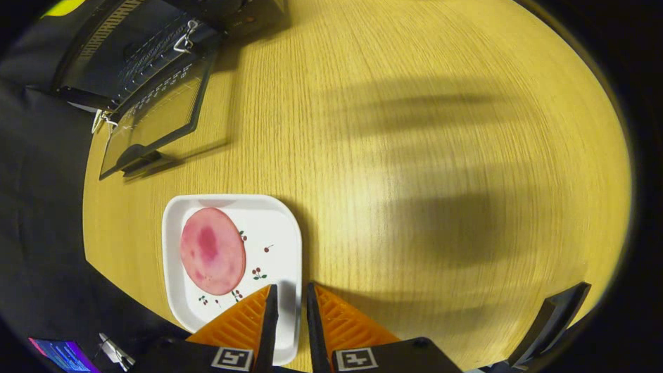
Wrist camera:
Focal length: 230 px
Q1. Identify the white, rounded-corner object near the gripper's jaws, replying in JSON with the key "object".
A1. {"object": "tray"}

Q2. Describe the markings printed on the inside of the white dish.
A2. small red cherries with green leaves

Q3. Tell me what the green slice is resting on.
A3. The slice is pink, not green, and it is resting on a white tray.

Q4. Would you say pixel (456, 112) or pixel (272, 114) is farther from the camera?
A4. Pixel (272, 114), by depth.

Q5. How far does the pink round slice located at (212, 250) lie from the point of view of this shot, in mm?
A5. The depth is 154 mm.

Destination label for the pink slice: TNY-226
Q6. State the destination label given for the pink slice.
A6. TNY-226

